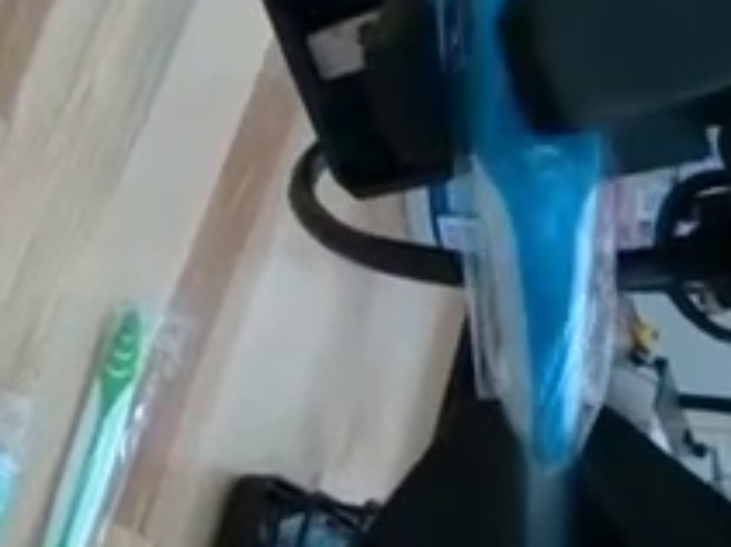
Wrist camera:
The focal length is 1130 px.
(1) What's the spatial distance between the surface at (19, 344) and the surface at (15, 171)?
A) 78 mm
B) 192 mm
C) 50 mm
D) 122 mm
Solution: C
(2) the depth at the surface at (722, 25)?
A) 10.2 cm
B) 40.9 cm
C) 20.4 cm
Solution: A
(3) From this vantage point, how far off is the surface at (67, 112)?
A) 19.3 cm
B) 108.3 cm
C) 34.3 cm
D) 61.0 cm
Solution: C
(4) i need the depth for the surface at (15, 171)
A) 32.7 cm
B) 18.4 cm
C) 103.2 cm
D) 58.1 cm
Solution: A
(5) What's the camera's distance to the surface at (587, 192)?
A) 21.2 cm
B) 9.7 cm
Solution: B
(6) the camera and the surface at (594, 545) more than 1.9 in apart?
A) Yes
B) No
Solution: A
